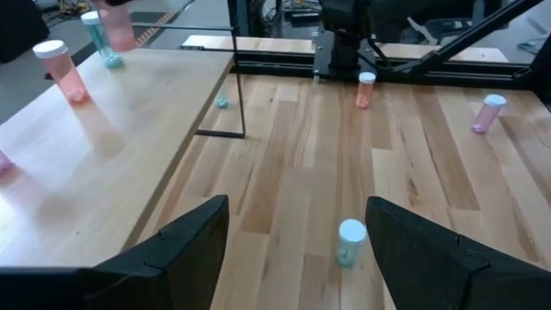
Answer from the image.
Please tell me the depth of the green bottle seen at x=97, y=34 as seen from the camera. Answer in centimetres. Roughly 35.0 centimeters from the viewpoint.
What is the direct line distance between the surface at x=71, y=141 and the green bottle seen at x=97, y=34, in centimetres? About 15.2 centimeters apart.
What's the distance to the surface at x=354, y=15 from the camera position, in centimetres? 51.4 centimeters, roughly.
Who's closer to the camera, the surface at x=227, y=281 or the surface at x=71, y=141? It looks like the surface at x=71, y=141 is nearer.
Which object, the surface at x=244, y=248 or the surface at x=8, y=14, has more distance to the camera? The surface at x=8, y=14 is the farther one.
